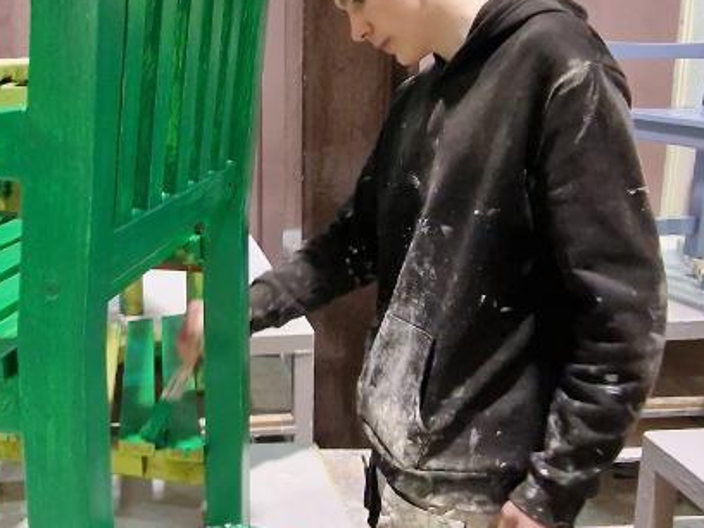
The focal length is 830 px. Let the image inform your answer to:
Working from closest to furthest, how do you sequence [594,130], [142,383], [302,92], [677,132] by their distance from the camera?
[594,130]
[142,383]
[302,92]
[677,132]

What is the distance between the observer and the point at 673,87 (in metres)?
3.49

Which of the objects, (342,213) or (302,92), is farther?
(302,92)

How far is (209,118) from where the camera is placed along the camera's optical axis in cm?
84

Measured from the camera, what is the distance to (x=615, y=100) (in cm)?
95

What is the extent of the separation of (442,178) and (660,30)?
2.49m

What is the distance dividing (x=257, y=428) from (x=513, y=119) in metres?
1.11

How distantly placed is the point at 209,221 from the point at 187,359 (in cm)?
29

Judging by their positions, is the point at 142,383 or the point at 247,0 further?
the point at 142,383

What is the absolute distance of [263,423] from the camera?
1862 millimetres

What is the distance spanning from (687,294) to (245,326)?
1.41m

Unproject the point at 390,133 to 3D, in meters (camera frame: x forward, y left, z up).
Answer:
(1.20, -0.05, 0.18)

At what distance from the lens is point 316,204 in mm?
1786

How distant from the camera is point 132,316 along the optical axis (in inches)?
63.5

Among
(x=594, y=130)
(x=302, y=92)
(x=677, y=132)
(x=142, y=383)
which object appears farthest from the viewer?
(x=677, y=132)

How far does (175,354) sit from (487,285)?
0.55 m

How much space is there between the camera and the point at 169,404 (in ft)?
3.73

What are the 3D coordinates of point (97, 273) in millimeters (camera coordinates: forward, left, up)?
(558, 177, -7)

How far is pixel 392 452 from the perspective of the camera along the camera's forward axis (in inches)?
43.0

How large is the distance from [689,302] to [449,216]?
121cm

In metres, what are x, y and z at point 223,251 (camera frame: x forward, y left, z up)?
(0.97, 0.15, 0.02)

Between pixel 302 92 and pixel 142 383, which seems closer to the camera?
pixel 142 383

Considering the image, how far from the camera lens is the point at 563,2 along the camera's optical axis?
1023mm
